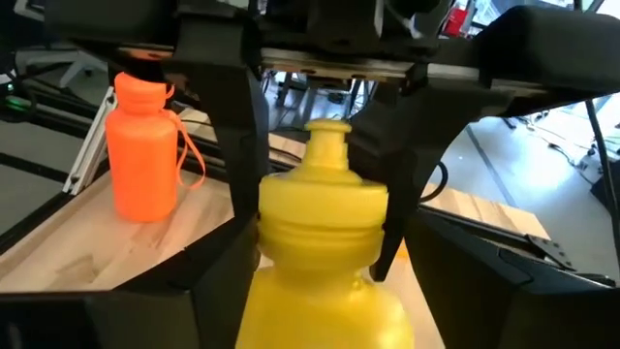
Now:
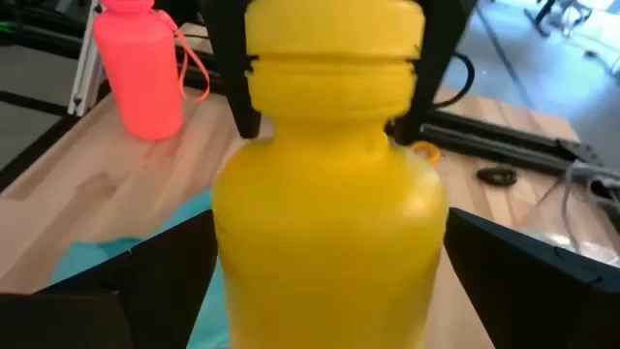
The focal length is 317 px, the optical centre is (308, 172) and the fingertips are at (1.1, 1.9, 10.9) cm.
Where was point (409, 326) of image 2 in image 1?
out of view
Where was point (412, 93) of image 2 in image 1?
[381, 245]
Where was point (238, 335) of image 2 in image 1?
out of view
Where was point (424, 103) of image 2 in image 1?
[391, 248]
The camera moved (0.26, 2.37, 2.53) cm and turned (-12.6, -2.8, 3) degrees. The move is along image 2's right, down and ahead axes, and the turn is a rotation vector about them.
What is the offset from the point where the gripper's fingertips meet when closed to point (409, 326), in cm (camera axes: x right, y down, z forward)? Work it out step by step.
Match in image 1: out of view, so can't triangulate
Depth by eye ≈ 9.0 cm
Right of the camera = (x - centre x) · depth / focal length = (409 - 308) · 9.0 / 317 = 2.9 cm
Down from the camera = (y - centre y) · depth / focal length = (326 - 172) · 9.0 / 317 = 4.4 cm
Offset = (right, down, depth) - fingertips = (2.9, 4.4, 9.0) - (1.1, 1.9, 10.9) = (1.8, 2.5, -1.9) cm
Is that point where the fingertips would close? maybe
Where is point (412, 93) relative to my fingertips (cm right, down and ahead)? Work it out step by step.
Match in image 1: (381, 245)
Lens distortion: small
Without the rotation = (381, 245) rotated by (12.6, 2.8, -3) degrees = (397, 170)
Parallax in y = 170 - 93 = 77 px
Pixels from centre = 170 - 172 = -2 px
Depth = (focal length · move down - pixels from centre · move ahead) / parallax = (317 · 2.37 - (-2) · 2.53) / 77 = (751.29 - (-5.06)) / 77 = 756.35 / 77 = 9.8 cm
Right of the camera = (x - centre x) · depth / focal length = (412 - 308) · 9.8 / 317 = 3.2 cm
Down from the camera = (y - centre y) · depth / focal length = (93 - 172) · 9.8 / 317 = -2.4 cm
Offset = (right, down, depth) - fingertips = (3.2, -2.4, 9.8) - (1.1, 1.9, 10.9) = (2.1, -4.3, -1.1) cm
Is that point where the fingertips would close? no
